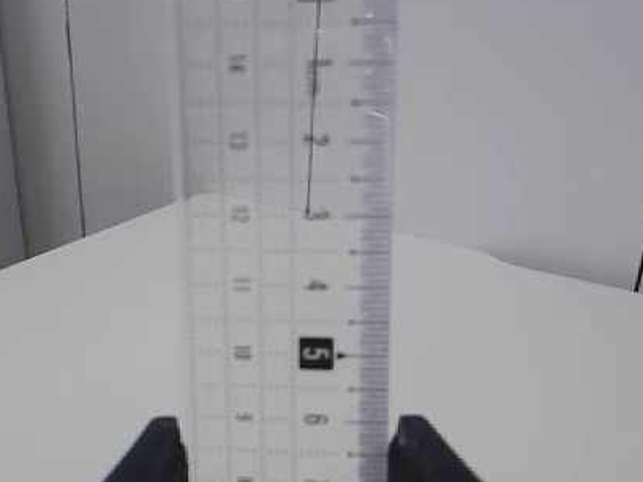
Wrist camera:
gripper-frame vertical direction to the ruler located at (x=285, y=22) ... up
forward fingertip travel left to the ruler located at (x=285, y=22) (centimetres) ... 0.9
